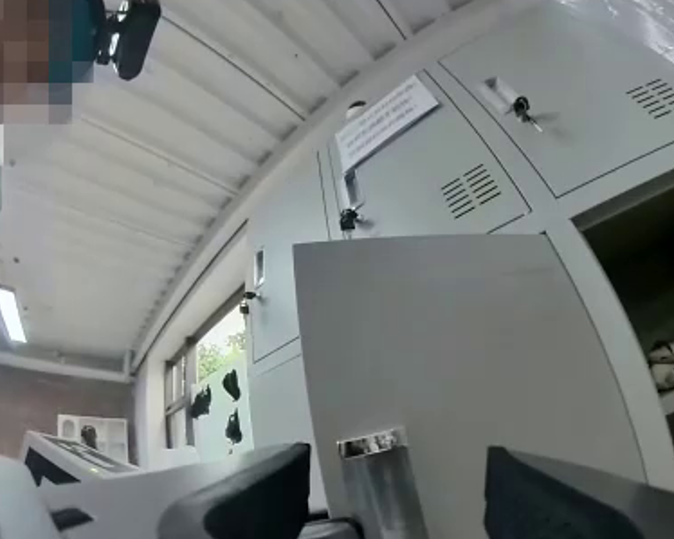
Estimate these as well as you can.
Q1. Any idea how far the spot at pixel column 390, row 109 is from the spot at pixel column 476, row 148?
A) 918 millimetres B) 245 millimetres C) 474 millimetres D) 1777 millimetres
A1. B

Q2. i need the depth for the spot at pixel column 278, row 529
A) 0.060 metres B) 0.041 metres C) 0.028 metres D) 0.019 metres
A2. A

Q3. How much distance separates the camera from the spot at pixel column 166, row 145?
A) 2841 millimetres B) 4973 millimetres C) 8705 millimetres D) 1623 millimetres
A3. D

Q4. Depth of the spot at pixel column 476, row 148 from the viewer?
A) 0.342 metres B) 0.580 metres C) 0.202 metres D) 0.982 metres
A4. A

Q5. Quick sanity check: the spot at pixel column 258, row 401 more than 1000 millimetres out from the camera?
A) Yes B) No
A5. B

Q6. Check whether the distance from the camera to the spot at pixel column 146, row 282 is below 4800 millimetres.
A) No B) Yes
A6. B

